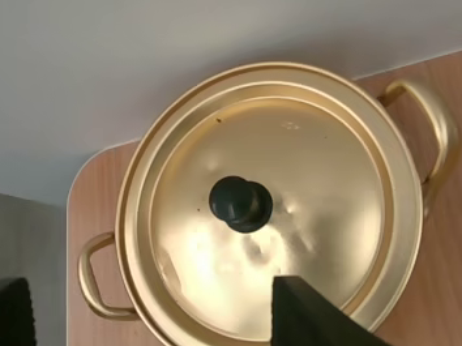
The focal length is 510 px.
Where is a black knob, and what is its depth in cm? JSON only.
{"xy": [239, 204], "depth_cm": 24.8}
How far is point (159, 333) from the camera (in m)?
0.28
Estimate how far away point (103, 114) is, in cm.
36.5
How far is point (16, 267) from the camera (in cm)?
143.9
